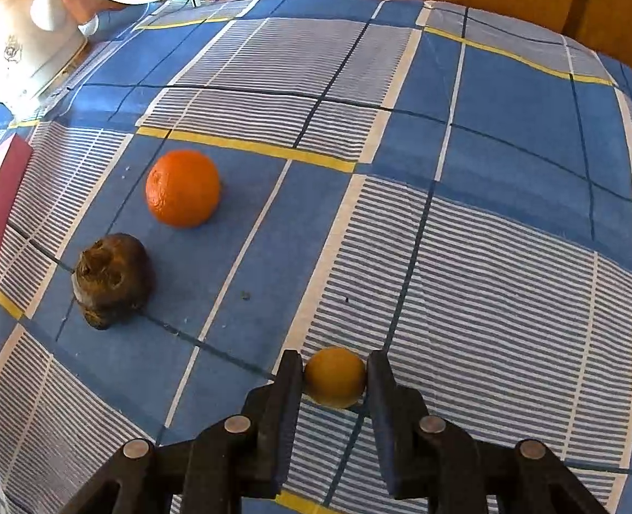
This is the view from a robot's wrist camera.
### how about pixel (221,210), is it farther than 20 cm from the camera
No.

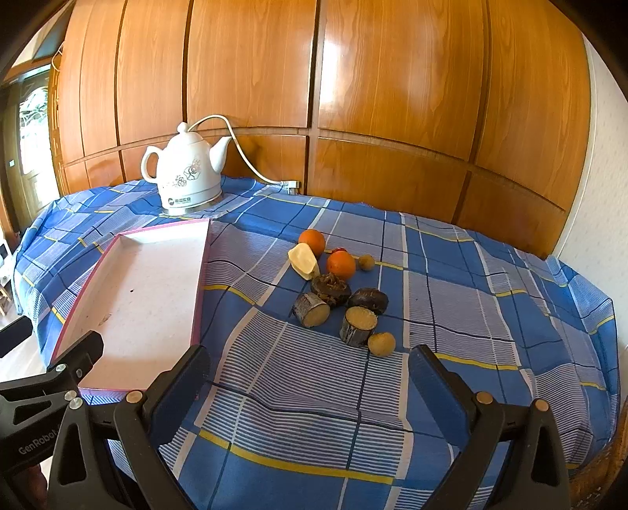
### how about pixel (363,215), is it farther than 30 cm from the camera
Yes.

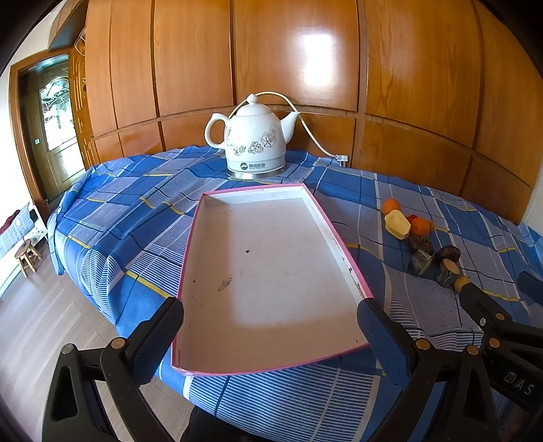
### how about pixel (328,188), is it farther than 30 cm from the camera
Yes.

